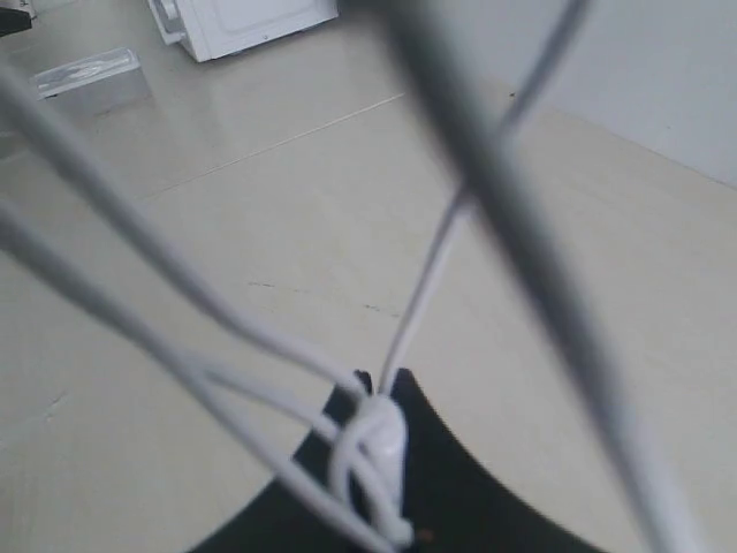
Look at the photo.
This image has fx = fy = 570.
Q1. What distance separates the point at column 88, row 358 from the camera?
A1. around 20.9 inches

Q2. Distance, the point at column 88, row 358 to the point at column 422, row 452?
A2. around 20.7 inches

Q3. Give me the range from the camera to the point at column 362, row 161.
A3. around 28.1 inches

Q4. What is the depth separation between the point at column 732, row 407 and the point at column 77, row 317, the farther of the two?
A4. around 8.0 inches

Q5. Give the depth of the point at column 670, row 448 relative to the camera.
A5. around 14.3 inches

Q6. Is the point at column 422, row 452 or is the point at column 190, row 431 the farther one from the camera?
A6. the point at column 190, row 431

